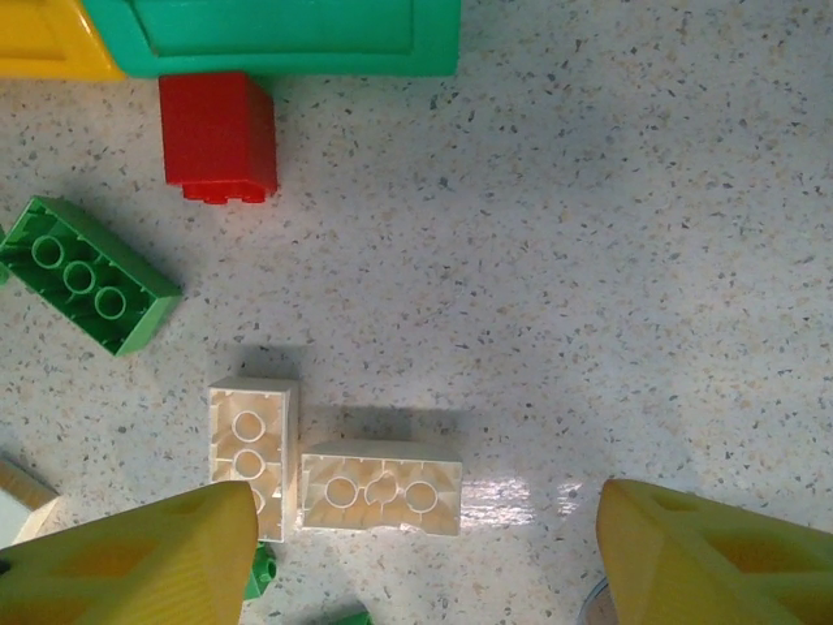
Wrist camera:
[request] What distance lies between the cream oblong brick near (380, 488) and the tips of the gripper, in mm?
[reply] Something like 116 millimetres.
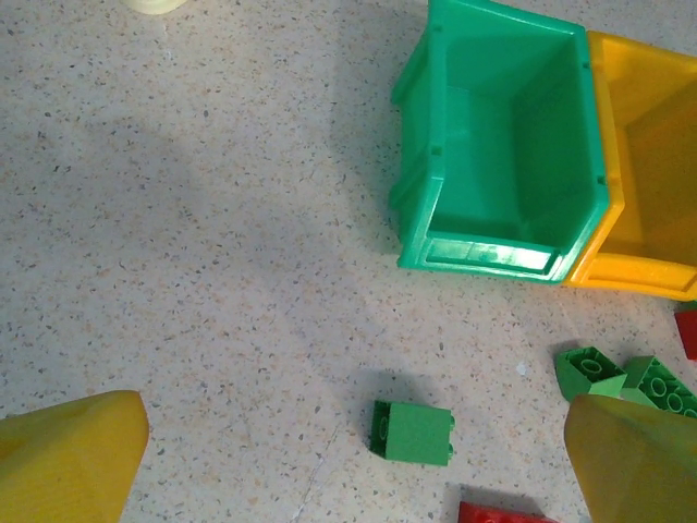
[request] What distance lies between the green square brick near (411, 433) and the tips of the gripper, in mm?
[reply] Something like 166 millimetres.
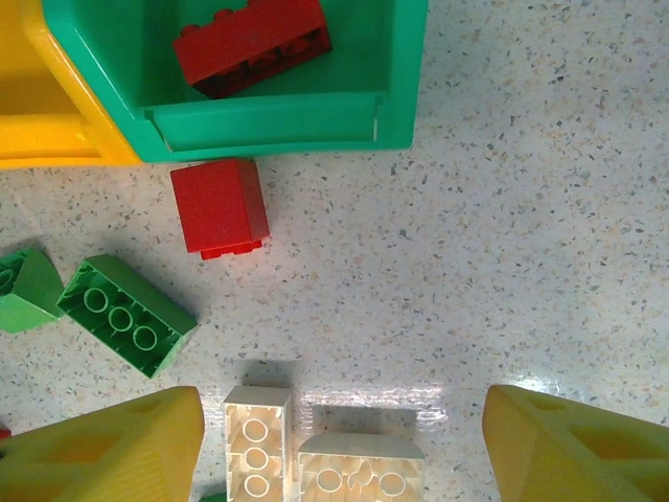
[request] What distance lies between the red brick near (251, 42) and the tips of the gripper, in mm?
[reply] Something like 148 millimetres.
